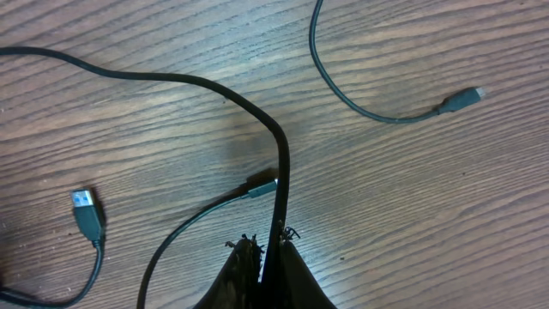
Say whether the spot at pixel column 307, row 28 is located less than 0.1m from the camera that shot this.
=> no
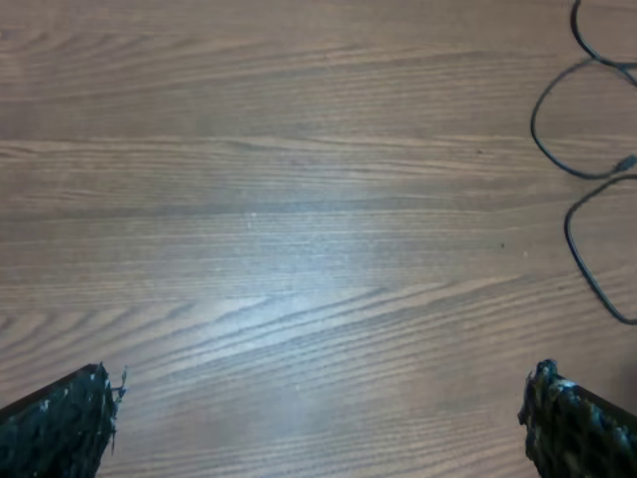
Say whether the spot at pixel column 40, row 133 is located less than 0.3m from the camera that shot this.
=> no
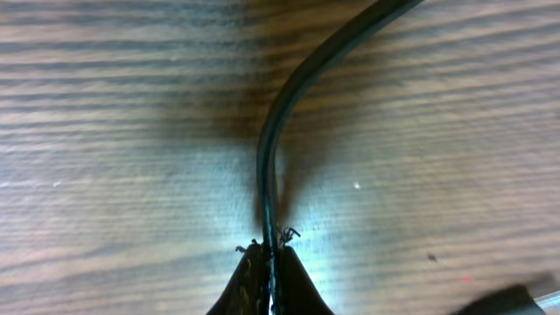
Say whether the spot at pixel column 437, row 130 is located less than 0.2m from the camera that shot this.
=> yes
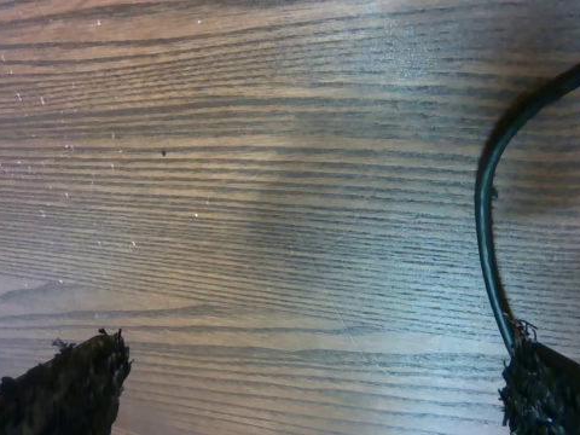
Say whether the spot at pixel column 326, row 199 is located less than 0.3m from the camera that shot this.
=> yes
